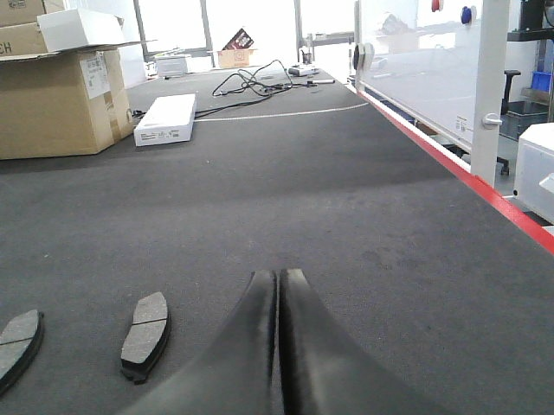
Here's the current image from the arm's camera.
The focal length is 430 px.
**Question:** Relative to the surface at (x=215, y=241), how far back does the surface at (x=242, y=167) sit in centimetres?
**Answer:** 31.1

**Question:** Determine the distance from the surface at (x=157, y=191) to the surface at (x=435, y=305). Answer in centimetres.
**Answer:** 53.9

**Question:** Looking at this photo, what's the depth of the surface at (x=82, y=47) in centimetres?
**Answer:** 98.7

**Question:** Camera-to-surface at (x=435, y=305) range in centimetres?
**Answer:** 41.1

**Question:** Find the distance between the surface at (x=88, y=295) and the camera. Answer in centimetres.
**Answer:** 48.1

